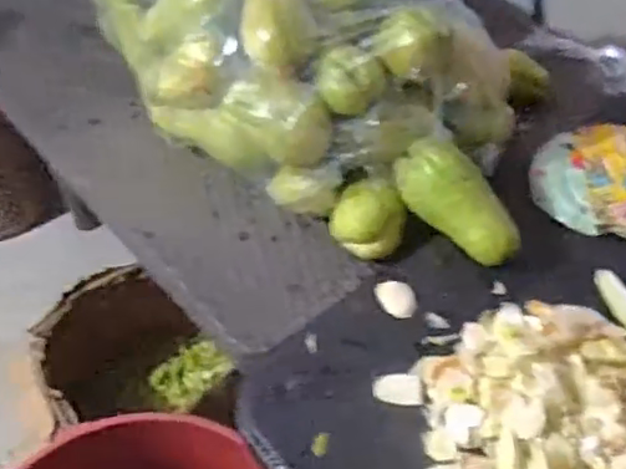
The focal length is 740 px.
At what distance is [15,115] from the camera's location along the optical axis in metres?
1.29

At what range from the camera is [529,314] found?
0.81 meters

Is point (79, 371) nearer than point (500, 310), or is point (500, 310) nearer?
point (500, 310)

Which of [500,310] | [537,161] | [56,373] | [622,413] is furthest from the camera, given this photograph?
[56,373]

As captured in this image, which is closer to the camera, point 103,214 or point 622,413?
point 622,413

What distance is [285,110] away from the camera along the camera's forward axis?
0.89 meters

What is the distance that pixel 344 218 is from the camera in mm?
916

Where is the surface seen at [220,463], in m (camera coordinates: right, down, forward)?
(-0.152, 0.378, 1.204)

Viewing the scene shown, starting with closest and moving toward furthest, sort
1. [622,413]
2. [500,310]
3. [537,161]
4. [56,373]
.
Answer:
[622,413] → [500,310] → [537,161] → [56,373]

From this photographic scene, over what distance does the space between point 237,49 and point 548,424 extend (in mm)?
548

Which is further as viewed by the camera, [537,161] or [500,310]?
[537,161]

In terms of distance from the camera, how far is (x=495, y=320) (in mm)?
818

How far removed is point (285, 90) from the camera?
89.3 centimetres

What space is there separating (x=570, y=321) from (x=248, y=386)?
356 millimetres

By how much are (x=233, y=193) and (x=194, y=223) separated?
0.07 metres

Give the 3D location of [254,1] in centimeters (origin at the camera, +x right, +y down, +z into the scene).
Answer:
(-7.0, -27.8, 89.9)

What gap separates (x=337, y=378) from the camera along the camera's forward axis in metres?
0.81

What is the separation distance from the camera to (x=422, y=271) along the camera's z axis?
0.88m

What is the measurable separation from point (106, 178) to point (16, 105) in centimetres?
30.2

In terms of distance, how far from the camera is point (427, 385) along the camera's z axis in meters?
0.78

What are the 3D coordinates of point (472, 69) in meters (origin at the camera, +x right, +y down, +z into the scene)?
(0.196, -0.204, 0.927)

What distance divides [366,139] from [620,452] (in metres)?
0.42

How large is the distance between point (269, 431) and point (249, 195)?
1.214 feet
